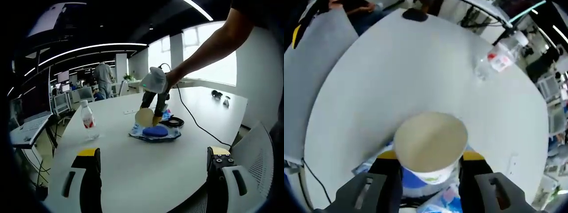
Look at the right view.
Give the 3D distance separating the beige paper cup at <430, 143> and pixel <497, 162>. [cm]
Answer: 25.4 cm
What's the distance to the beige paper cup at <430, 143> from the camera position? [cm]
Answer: 8.1 cm
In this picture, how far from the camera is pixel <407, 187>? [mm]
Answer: 148 mm
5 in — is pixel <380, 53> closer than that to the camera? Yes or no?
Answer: no
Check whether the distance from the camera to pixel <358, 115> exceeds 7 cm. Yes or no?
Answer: yes
